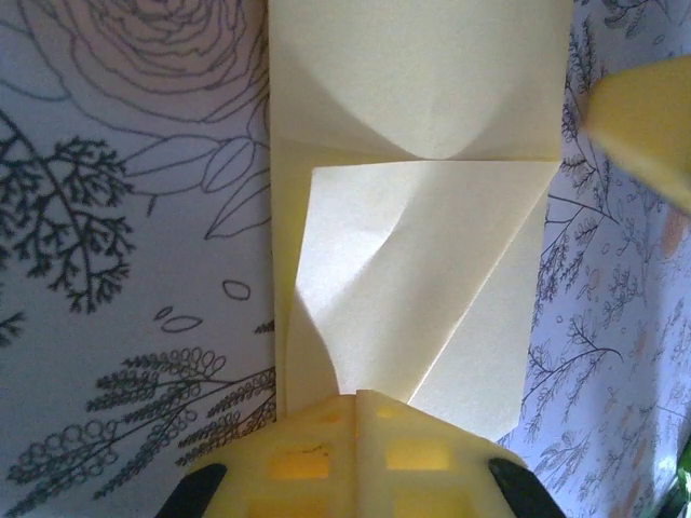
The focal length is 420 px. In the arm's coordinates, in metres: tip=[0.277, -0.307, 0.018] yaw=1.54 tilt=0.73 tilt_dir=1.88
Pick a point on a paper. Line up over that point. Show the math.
Paper: pixel (421, 216)
Going straight down, the gripper lands at: (351, 409)
Offset right in the image ≈ 0.020 m
Offset up in the image ≈ 0.042 m
Image right, in the arm's axes = (cos(yaw), sin(yaw)) = (cos(1.54), sin(1.54)) = (0.031, 1.000)
Image up, in the arm's axes = (-sin(yaw), cos(yaw)) = (-1.000, 0.031)
Move = offset right * image right + offset up * image up = 0.020 * (0.031, 1.000) + 0.042 * (-1.000, 0.031) = (-0.041, 0.021) m
New position = tip + move = (0.277, -0.307) + (-0.041, 0.021) = (0.236, -0.286) m
Length of the move = sqrt((-0.041)^2 + 0.021^2) = 0.046 m
Lined up to begin with (within 0.02 m)? 0.046 >= 0.02, so no
